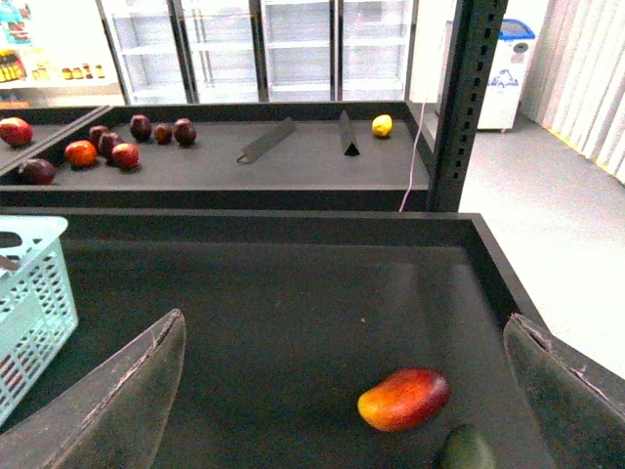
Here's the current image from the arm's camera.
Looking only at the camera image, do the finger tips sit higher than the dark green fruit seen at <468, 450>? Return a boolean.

true

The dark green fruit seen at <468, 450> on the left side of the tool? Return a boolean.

false

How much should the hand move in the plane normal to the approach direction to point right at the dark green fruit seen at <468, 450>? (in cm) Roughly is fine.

16 centimetres right, 33 centimetres down

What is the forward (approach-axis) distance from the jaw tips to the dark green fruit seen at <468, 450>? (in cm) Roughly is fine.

17 centimetres

